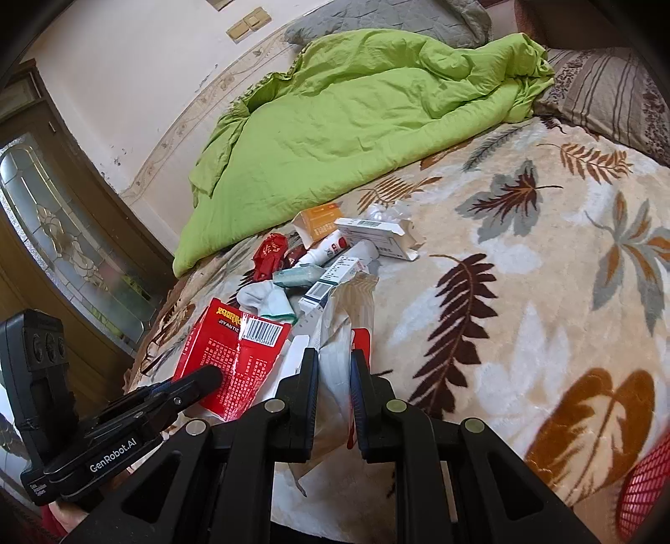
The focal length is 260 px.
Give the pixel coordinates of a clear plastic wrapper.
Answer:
[348,310]

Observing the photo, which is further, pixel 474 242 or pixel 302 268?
pixel 302 268

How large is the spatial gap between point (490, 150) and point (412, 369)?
0.41m

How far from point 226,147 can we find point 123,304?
2.735ft

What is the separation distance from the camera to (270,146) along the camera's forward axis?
608 mm

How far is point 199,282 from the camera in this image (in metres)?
0.70

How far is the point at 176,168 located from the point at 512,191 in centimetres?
126.6

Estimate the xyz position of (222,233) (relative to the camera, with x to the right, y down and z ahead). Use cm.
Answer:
(-30.8, -16.0, 67.4)

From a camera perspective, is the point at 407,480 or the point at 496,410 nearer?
the point at 407,480

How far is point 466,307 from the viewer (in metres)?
0.19

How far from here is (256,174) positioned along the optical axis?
2.021 ft

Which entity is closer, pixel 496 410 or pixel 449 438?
pixel 449 438

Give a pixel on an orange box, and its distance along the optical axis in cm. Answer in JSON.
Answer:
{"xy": [318, 224], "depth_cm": 36.0}

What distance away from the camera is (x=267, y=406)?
0.08 meters

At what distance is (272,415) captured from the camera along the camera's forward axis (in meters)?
0.07

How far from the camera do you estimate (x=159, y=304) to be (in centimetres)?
107.1

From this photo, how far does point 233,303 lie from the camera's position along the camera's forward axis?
444 mm

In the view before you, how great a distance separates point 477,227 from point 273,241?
297mm

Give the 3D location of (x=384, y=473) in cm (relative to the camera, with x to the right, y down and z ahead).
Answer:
(3.7, 12.6, 14.0)
